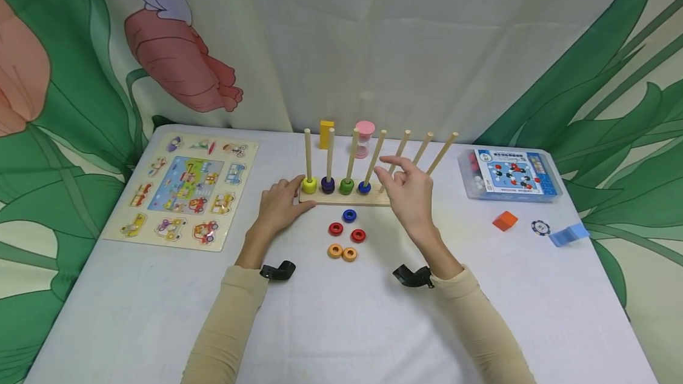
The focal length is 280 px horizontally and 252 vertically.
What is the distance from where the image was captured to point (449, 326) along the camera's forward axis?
49.2 cm

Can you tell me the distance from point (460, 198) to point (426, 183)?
10.41 inches

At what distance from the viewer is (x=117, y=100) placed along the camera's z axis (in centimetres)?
57.9

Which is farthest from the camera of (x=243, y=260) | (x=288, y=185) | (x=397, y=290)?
(x=288, y=185)

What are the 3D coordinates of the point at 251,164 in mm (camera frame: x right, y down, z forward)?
(-208, -69, 651)

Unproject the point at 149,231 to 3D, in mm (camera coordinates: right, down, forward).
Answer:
(-369, 83, 543)

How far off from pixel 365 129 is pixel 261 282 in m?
0.388

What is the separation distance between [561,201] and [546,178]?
7.1 centimetres

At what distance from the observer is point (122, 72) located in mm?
577

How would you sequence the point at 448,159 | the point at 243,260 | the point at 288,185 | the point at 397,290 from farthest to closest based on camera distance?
the point at 448,159, the point at 288,185, the point at 397,290, the point at 243,260

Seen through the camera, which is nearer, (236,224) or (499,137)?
(236,224)

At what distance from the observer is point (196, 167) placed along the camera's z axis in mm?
628

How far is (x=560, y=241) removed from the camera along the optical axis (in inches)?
23.70

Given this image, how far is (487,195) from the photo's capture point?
0.627m

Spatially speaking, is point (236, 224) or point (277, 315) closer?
point (277, 315)

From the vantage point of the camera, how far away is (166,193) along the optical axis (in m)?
0.586

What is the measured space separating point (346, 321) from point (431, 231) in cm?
22.9

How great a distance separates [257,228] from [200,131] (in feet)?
1.186

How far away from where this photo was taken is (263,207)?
54.1 centimetres

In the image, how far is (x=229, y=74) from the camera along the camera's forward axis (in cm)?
53.1

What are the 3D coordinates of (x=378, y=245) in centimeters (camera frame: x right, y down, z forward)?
(7.4, 11.8, 56.5)

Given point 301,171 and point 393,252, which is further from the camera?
point 301,171

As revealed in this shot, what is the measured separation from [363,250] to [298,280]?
14.0 cm
